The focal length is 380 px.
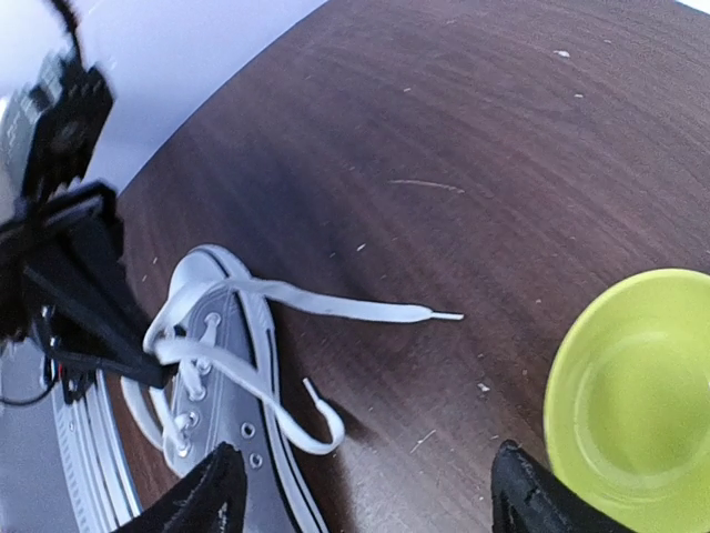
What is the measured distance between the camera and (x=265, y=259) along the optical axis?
0.936 ft

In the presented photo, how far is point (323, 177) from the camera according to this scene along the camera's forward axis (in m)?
0.295

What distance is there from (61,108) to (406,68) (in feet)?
0.969

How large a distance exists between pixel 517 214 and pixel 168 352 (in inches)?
7.97

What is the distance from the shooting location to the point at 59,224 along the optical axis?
13.4 centimetres

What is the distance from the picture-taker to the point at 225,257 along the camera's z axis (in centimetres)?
26.0

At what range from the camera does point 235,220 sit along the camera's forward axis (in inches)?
12.58

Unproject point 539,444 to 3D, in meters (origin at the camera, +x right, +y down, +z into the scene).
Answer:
(0.090, 0.091, 0.161)

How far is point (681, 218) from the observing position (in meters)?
0.168

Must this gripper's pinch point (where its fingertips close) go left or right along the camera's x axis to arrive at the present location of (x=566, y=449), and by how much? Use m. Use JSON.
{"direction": "right", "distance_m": 0.081}

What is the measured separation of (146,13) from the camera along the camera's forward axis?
0.368m

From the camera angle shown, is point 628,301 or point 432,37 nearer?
point 628,301

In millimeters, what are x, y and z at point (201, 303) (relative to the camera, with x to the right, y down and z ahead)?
(-98, 24, 216)

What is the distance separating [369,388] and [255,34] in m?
0.486

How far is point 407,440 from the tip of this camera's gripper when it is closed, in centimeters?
10.9

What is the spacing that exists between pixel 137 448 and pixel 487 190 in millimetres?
352

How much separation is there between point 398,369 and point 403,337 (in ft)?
0.063

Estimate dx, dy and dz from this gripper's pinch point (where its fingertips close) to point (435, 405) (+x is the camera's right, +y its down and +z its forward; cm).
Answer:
(3.9, 2.2, 10.0)

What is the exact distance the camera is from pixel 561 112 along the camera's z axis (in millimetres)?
230

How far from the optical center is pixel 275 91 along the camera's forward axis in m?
0.385

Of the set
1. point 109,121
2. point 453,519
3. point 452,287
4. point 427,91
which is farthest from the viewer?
point 109,121

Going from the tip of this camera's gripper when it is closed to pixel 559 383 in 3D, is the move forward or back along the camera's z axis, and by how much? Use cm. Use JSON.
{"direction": "forward", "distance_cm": 3.7}

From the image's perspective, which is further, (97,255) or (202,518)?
(97,255)

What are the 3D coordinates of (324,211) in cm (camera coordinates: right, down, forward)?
(-2.7, -3.9, 28.0)

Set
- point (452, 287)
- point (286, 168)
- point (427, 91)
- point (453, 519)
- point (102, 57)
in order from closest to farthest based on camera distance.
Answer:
point (453, 519) → point (452, 287) → point (427, 91) → point (286, 168) → point (102, 57)

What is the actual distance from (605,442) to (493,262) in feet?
0.389

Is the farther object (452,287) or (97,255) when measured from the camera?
(452,287)
